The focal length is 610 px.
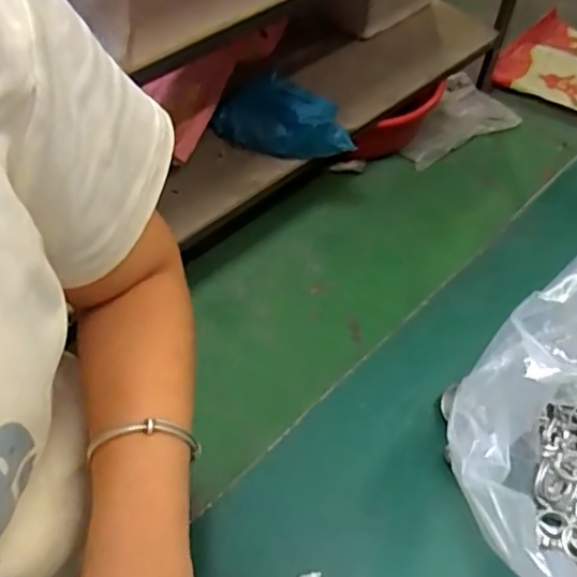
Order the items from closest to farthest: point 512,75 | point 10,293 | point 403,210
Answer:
point 10,293 < point 403,210 < point 512,75

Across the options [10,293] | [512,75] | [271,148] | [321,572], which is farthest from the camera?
[512,75]

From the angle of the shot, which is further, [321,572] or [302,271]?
[302,271]

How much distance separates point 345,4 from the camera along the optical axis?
138.2cm

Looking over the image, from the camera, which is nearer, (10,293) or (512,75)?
(10,293)

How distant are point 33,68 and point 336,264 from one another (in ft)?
3.678

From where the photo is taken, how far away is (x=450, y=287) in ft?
1.539

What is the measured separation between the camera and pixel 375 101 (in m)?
1.442

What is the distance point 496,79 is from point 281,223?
0.782 m

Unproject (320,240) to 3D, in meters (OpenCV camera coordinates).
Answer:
(0.070, -0.106, 1.350)

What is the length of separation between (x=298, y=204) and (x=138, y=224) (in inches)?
44.37

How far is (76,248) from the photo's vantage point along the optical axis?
29.7cm

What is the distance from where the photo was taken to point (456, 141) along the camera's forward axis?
5.140 ft

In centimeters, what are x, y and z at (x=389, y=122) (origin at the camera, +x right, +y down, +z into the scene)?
(22.2, -36.4, 134.1)

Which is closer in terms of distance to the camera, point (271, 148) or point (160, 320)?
point (160, 320)

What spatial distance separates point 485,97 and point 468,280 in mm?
1308

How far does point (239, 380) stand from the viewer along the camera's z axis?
1241mm

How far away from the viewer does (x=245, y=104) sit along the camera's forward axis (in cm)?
125.3

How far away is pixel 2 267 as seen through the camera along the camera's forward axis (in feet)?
0.715

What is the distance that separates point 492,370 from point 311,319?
973mm

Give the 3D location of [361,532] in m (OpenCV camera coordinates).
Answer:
(0.043, 0.144, 0.364)

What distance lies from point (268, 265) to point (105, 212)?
104.4 centimetres

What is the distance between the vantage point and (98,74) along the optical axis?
10.77 inches
